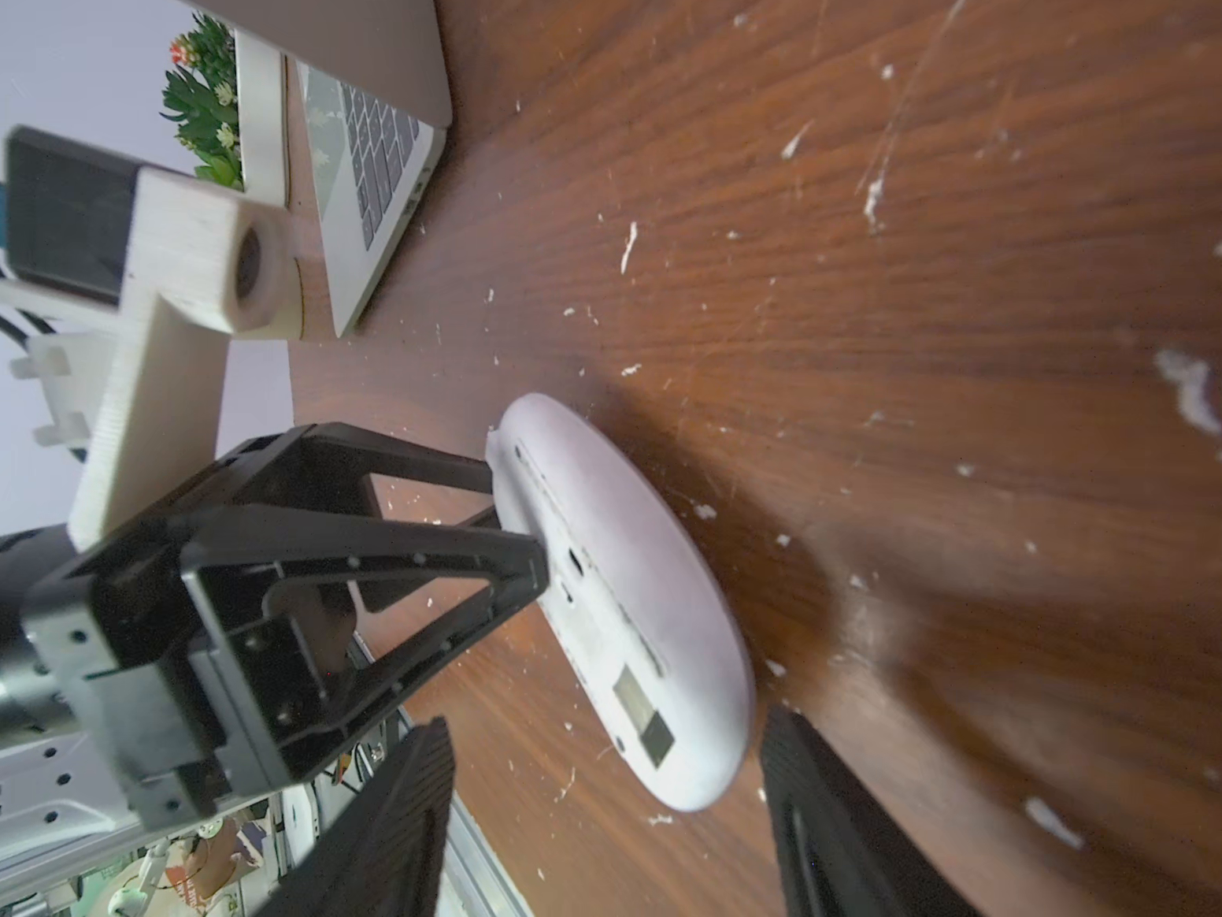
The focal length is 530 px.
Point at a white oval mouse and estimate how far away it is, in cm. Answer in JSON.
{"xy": [636, 610], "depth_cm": 11.8}
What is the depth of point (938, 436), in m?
0.091
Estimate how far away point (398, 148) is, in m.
0.252
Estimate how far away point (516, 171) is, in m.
0.187
